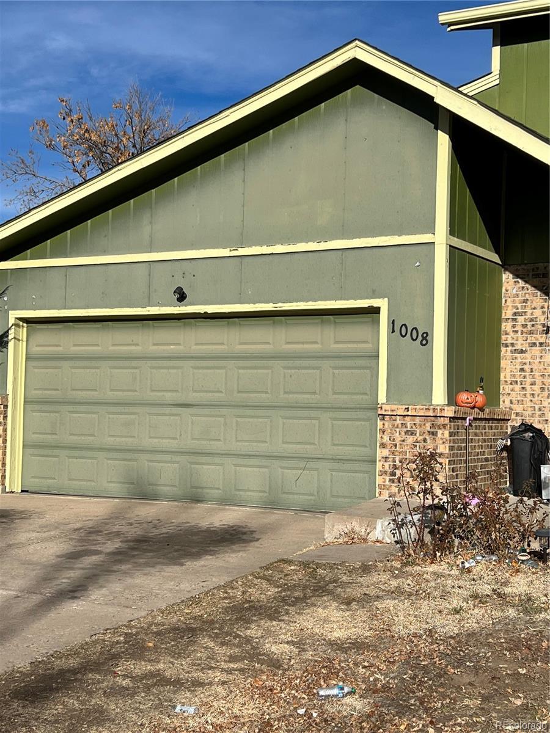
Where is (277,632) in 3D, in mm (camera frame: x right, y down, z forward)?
(14, 1773, 5984)

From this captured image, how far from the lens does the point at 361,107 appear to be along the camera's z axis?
11.6 metres

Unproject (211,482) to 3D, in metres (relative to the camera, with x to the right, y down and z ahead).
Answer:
(-0.88, 1.60, 12.37)

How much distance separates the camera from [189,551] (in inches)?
354

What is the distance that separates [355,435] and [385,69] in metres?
4.57

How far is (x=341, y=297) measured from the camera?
11547 mm

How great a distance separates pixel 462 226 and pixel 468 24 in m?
4.36

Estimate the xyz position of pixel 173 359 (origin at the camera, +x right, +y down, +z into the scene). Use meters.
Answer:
(-1.45, -0.10, 12.82)

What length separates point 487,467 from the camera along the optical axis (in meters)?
11.6

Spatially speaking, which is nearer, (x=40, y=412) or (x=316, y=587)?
(x=316, y=587)

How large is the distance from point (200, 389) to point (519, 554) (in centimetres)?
595

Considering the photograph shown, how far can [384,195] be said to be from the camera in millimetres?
11367

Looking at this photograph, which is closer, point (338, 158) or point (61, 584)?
point (61, 584)

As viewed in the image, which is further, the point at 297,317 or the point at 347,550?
the point at 297,317

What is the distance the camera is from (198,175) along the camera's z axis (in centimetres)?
1271

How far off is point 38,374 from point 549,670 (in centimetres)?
1030

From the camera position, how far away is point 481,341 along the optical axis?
38.6 feet

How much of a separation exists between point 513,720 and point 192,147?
31.7 feet

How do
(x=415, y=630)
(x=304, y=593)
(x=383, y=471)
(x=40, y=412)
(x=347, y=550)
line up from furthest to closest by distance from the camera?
(x=40, y=412)
(x=383, y=471)
(x=347, y=550)
(x=304, y=593)
(x=415, y=630)

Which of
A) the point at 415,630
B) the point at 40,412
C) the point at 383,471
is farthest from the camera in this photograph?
the point at 40,412

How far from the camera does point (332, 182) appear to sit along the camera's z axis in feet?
38.5

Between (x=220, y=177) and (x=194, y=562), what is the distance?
609 centimetres

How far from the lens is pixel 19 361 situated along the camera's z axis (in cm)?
1380
